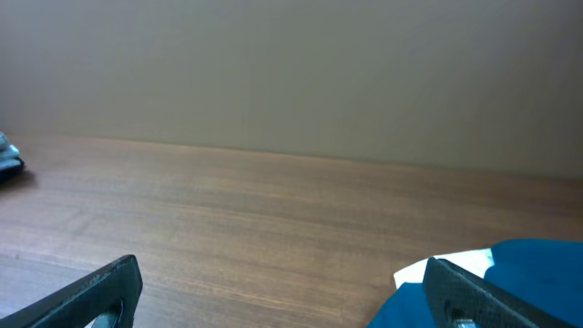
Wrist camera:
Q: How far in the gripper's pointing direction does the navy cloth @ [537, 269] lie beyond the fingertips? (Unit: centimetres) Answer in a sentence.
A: The fingertips would draw level with the navy cloth @ [537, 269] after a forward move of 16.4 centimetres.
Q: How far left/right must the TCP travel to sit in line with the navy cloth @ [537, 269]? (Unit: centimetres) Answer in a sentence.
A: Lining my fingers up with the navy cloth @ [537, 269] takes a sideways move of 26.1 centimetres to the right.
